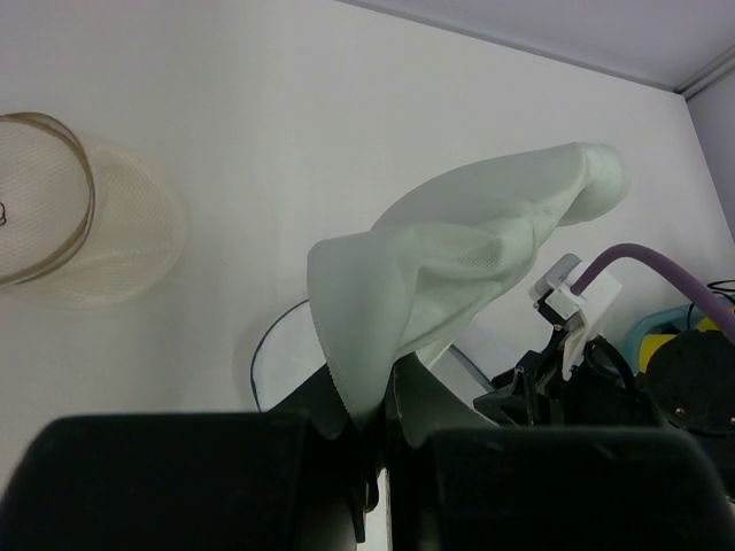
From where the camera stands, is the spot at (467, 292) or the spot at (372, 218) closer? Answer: The spot at (467, 292)
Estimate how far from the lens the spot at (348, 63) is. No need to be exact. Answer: 59 cm
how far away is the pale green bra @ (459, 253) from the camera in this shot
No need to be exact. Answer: 10 cm
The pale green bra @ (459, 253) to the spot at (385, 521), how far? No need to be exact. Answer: 40 cm
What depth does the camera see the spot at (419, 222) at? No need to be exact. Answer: 12 cm
